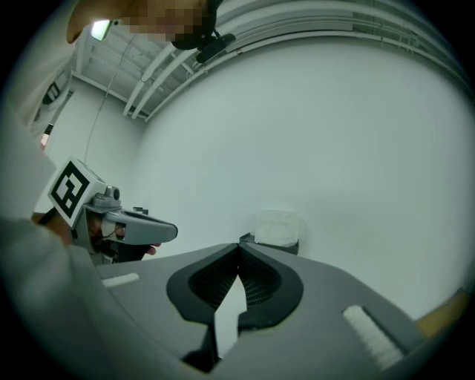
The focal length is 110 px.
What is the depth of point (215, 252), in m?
0.084
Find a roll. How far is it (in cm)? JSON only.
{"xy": [277, 226], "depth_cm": 27.5}
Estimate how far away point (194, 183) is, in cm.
58.0
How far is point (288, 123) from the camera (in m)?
0.399
